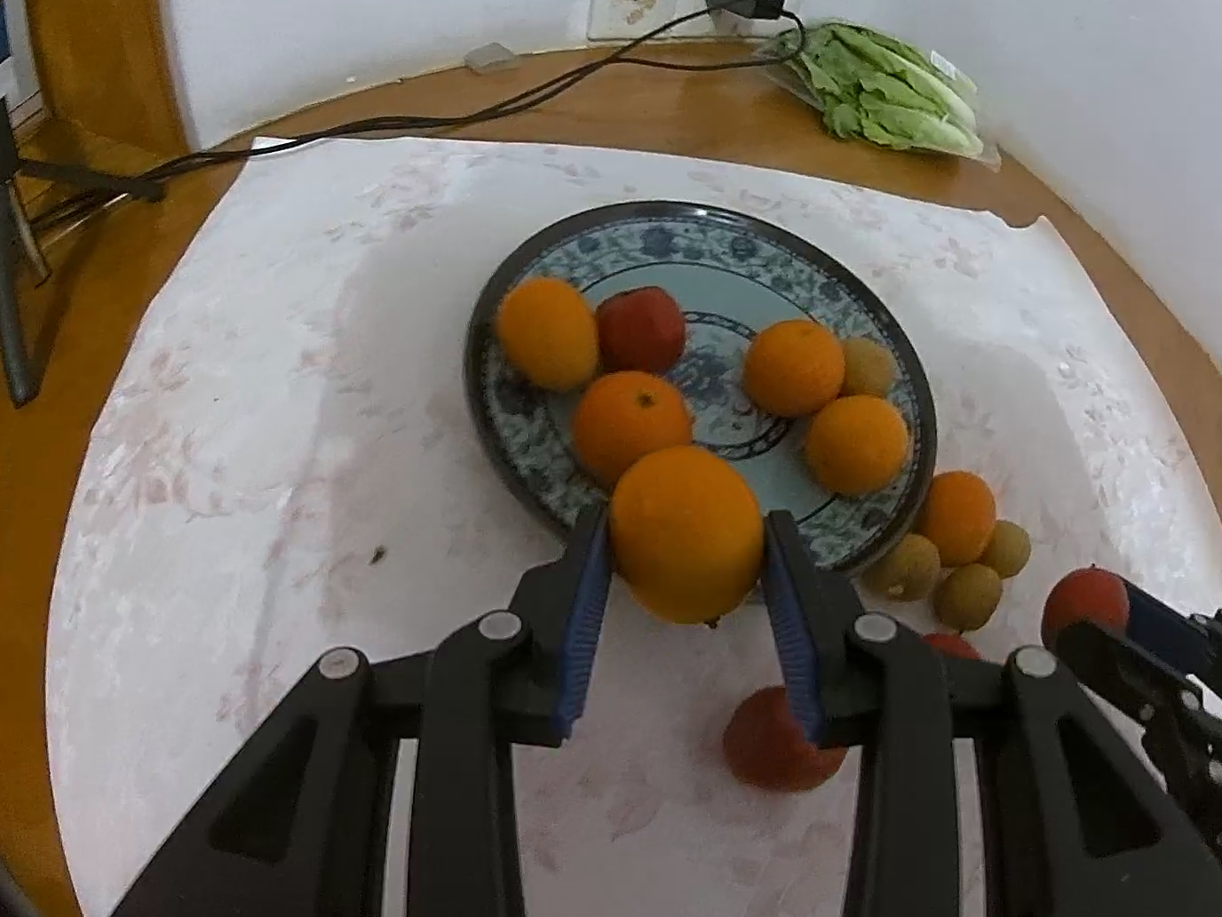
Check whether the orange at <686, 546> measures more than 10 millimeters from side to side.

yep

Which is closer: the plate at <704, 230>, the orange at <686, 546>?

Comparing how far the plate at <704, 230> and the orange at <686, 546> are from the camera, the nearer is the orange.

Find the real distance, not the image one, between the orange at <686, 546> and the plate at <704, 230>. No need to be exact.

The distance of the orange at <686, 546> from the plate at <704, 230> is about 0.17 meters.

